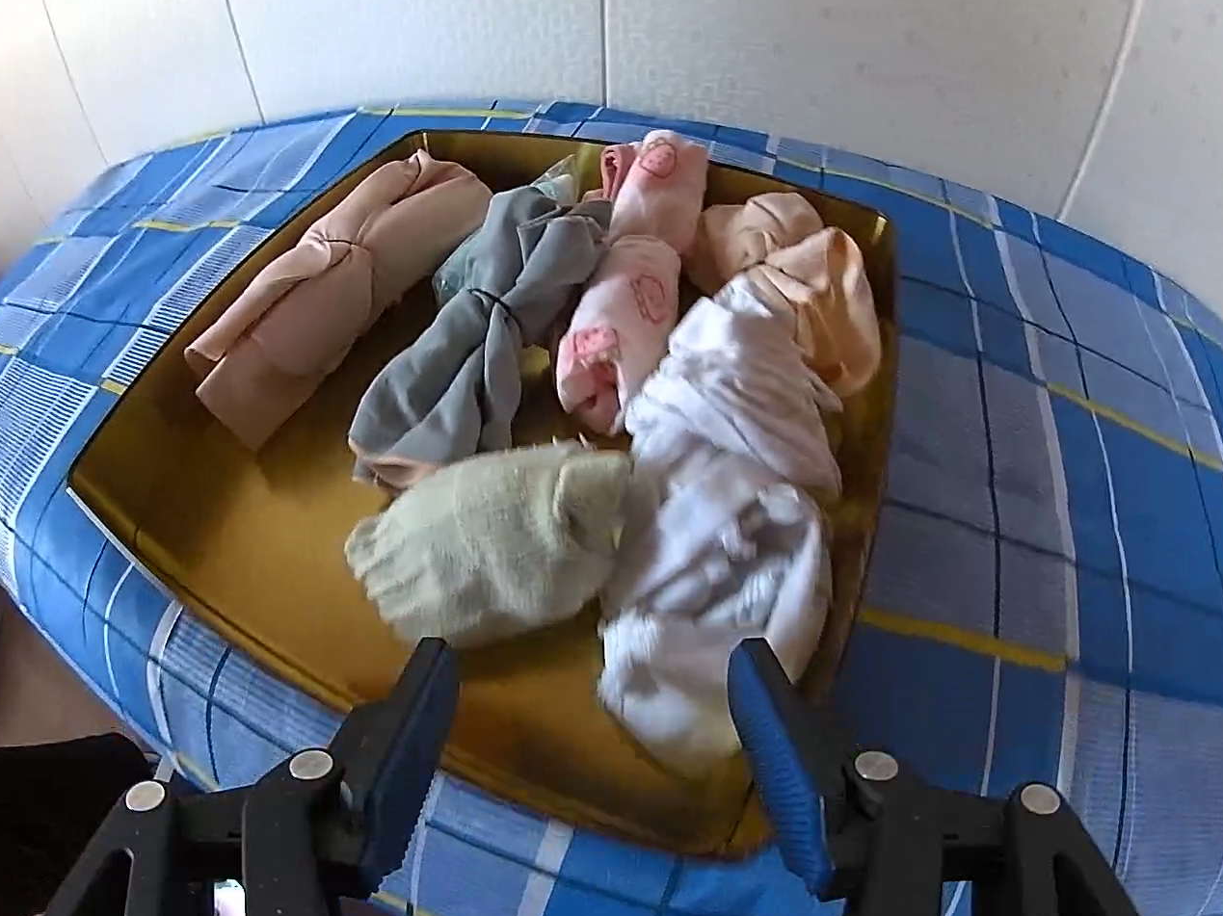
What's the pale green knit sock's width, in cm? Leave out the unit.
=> 5.1
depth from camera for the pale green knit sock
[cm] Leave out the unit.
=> 15.3
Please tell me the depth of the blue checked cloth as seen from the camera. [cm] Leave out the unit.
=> 21.3
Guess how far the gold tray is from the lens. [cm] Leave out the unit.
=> 22.6
